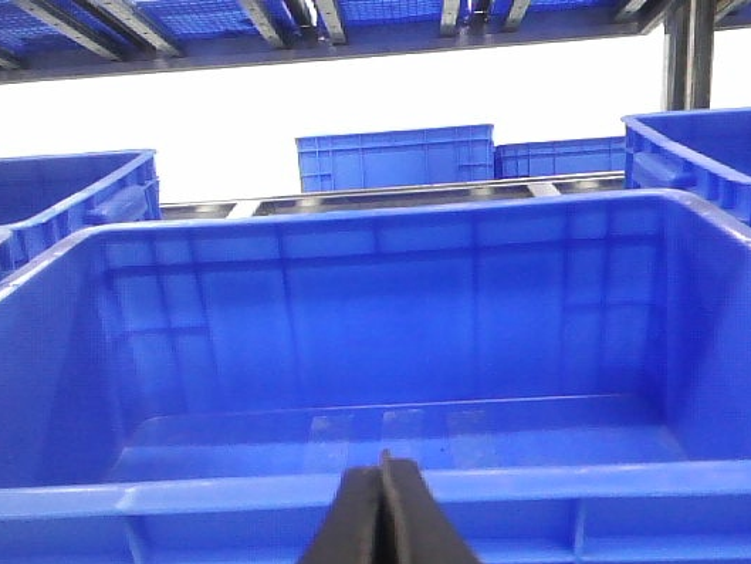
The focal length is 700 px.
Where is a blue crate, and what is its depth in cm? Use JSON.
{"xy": [433, 155], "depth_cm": 151.3}
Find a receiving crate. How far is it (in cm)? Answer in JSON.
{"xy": [118, 185], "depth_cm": 69.1}
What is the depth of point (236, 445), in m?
0.523
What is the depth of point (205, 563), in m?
0.226
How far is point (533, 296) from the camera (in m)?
0.512
